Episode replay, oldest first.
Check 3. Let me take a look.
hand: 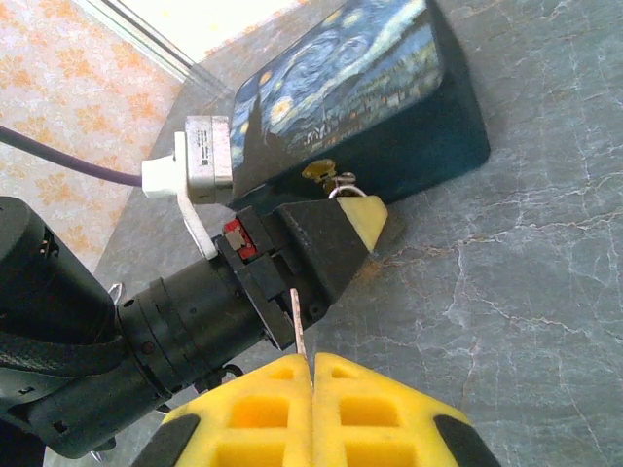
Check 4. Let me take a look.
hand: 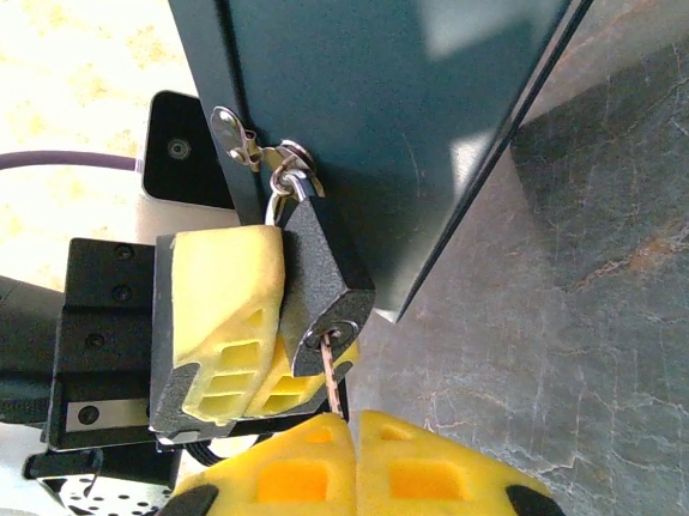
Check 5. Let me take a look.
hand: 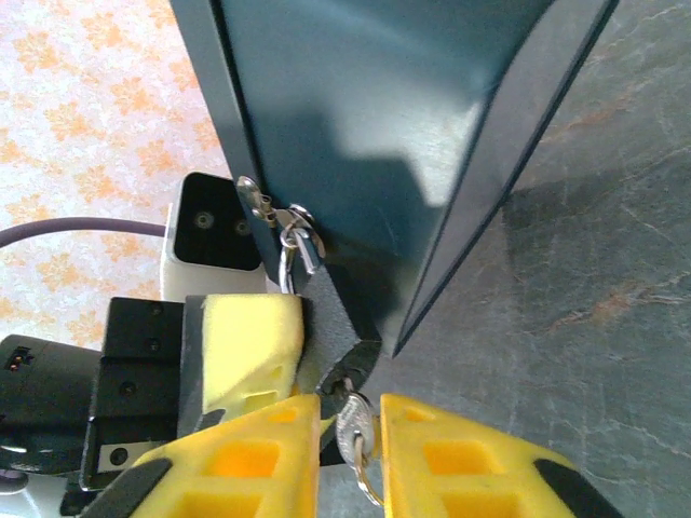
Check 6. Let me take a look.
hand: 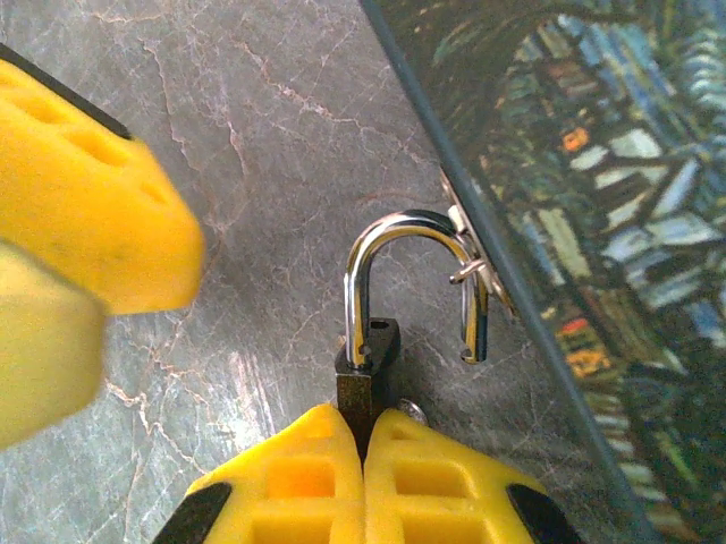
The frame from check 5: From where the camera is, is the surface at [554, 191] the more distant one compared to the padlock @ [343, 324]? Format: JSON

{"result": true}

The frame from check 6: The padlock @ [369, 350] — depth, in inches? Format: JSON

{"result_in": 3.4}

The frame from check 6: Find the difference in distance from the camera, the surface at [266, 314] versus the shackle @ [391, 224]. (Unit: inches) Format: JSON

{"result_in": 2.5}

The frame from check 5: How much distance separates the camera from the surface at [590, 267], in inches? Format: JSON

{"result_in": 7.2}

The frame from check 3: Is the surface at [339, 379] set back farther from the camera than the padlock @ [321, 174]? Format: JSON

{"result": false}

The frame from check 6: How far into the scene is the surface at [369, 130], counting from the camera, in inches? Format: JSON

{"result_in": 5.6}

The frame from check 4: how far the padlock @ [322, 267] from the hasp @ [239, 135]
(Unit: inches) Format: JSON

{"result_in": 2.4}

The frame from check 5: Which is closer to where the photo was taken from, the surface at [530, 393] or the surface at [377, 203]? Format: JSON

{"result": "surface at [377, 203]"}

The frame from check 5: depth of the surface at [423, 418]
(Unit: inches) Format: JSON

{"result_in": 3.1}

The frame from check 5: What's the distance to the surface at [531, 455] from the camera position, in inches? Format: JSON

{"result_in": 2.6}

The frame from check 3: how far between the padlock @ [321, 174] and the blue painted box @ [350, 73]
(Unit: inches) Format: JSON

{"result_in": 2.5}

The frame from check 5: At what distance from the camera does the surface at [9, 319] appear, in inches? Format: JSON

{"result_in": 23.7}

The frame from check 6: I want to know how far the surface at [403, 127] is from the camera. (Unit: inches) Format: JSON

{"result_in": 5.5}

